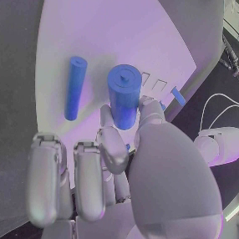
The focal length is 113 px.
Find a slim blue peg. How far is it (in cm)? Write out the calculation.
Location: (74, 87)
Endpoints: (72, 121), (79, 57)
Span in pixels = sqrt((79 - 72)^2 + (121 - 57)^2) = 64 px
Physical span ≈ 5.0 cm
Distance = focal length * physical span / span in pixels = 113 * 5.0 / 64 = 8.8 cm
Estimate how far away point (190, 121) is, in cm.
73.6
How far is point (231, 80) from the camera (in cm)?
52.9
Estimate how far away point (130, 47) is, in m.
0.11
